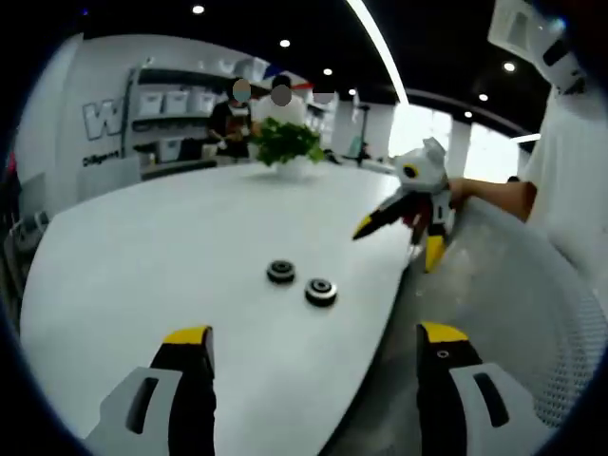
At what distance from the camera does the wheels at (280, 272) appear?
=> 0.286 m
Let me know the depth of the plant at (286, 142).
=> 0.839 m
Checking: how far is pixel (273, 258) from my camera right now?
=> 0.347 m
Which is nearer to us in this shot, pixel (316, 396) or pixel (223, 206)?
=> pixel (316, 396)
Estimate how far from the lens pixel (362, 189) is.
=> 1.155 m
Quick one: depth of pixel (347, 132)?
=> 4.849 m
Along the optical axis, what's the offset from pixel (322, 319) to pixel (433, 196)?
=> 0.044 m
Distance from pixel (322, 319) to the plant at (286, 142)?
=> 0.802 m
